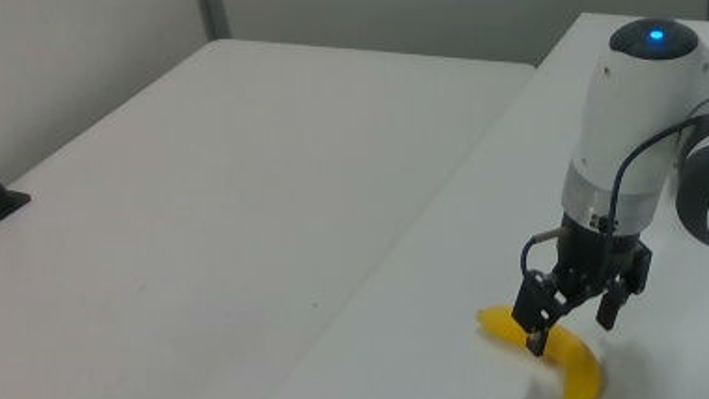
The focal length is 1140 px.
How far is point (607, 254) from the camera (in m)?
1.036
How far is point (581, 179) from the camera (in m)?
0.992
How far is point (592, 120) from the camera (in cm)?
95.4
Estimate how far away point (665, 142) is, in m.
0.953
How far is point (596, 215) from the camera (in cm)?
100.1
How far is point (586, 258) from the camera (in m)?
1.042
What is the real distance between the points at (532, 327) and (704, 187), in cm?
26.1
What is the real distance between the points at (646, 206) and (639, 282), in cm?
15.6
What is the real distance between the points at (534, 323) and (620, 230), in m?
0.133
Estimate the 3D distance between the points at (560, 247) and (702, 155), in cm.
20.3
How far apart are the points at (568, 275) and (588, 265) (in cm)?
2.7
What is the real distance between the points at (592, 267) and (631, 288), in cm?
11.6
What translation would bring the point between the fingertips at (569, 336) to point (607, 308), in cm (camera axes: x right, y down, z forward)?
3.9, -2.9, 0.6
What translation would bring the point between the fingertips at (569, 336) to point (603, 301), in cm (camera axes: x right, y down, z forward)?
3.5, -3.6, 0.8
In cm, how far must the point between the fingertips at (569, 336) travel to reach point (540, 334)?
5.8
